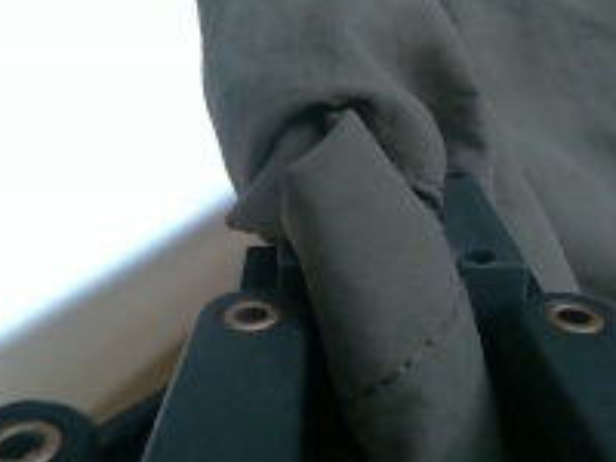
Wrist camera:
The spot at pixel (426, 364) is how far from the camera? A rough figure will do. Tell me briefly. The spot at pixel (426, 364) is at a depth of 7 centimeters.
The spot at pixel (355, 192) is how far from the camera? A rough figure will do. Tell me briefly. The spot at pixel (355, 192) is at a depth of 8 centimeters.
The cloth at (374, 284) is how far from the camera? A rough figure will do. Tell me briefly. The cloth at (374, 284) is at a depth of 7 centimeters.
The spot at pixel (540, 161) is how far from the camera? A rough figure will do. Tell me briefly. The spot at pixel (540, 161) is at a depth of 16 centimeters.
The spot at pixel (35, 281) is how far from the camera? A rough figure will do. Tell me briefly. The spot at pixel (35, 281) is at a depth of 26 centimeters.
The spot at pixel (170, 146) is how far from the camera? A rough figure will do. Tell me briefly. The spot at pixel (170, 146) is at a depth of 32 centimeters.
